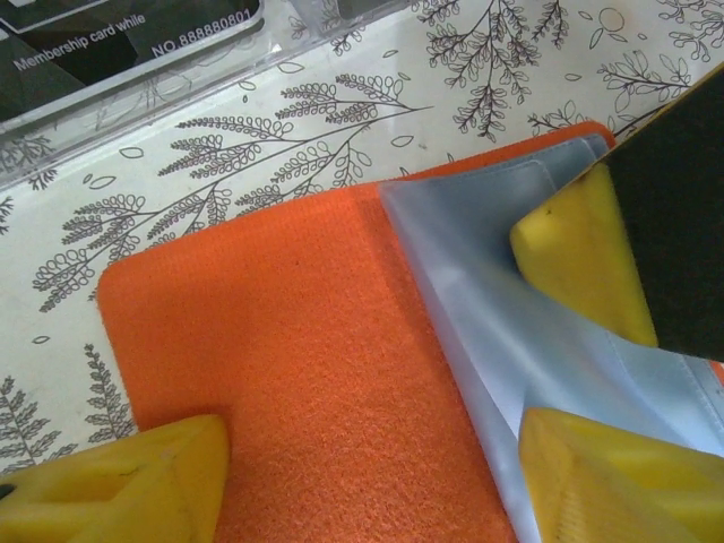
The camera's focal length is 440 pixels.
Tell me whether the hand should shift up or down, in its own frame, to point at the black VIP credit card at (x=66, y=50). up
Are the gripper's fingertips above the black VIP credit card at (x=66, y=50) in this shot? no
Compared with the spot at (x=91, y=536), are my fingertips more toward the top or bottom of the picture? top
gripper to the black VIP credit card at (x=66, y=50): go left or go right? left
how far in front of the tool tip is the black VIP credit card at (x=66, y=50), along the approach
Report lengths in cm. ~3.9 centimetres
